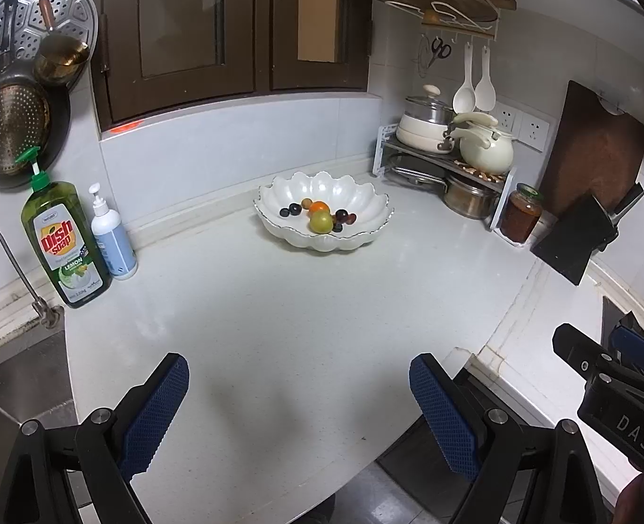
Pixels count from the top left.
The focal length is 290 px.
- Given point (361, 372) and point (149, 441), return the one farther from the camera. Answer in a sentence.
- It would be point (361, 372).
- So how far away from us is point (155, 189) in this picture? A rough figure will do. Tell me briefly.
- 51 centimetres, roughly.
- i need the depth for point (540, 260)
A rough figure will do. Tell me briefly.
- Estimated at 62 centimetres.
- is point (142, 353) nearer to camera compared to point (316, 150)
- yes
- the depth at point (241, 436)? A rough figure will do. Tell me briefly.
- Estimated at 28 centimetres.
